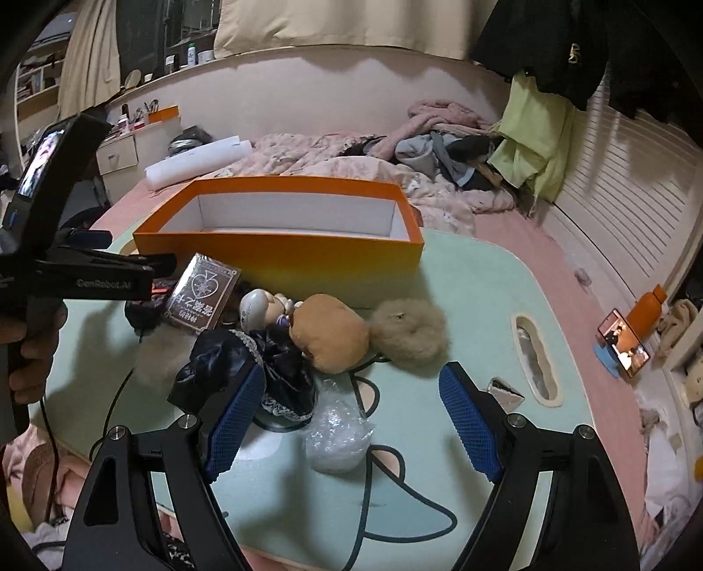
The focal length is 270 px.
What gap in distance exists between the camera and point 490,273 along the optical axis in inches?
11.04

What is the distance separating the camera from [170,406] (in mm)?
140

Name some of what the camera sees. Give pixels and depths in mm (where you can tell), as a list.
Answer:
- black frilly cloth (219, 360): 122 mm
- clear plastic wad (336, 439)
- desk (475, 298): 245 mm
- orange box (281, 228)

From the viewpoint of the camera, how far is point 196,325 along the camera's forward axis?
15.4 centimetres

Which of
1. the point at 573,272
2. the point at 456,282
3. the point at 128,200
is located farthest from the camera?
the point at 128,200

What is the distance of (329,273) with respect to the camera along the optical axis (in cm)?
19.6

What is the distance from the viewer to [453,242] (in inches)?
12.62

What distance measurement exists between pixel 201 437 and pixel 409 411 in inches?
5.11

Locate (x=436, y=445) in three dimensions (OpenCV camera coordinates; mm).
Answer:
(53, 92, 140)

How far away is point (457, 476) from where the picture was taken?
124 mm

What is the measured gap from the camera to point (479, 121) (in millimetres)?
997

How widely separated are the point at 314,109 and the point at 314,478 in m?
1.468

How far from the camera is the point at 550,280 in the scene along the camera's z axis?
1.871 feet

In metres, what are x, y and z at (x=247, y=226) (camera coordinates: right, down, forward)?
(-0.126, -0.084, 0.311)

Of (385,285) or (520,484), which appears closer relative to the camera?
(520,484)

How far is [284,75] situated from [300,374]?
147.8 centimetres

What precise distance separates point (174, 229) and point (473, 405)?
30.0 cm

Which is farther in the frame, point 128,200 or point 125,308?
point 128,200
